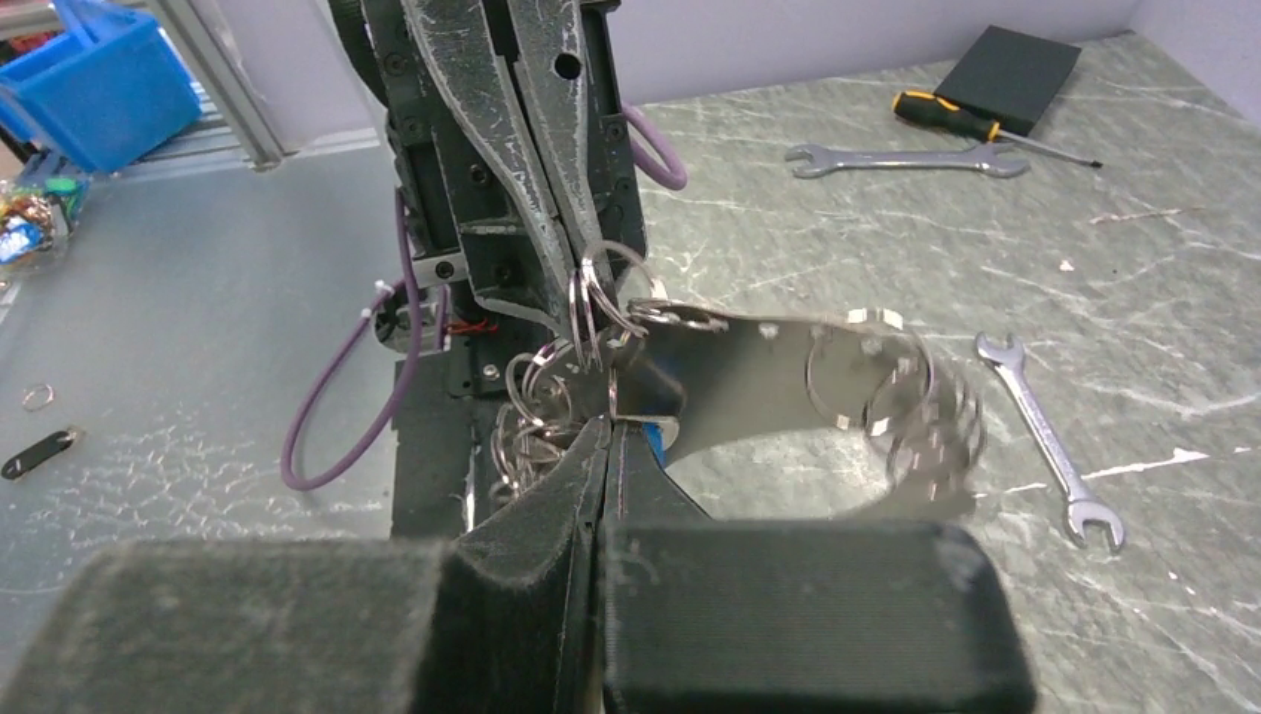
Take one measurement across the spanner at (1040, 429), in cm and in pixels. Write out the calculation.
Real size ≈ 14.4 cm
Edge pixels: (991, 342), (1091, 521)
Size in pixels = √((1091 - 991)² + (521 - 342)²) = 205 px
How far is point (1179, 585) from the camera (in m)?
0.382
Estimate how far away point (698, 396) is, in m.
0.157
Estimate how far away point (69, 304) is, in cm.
58.9
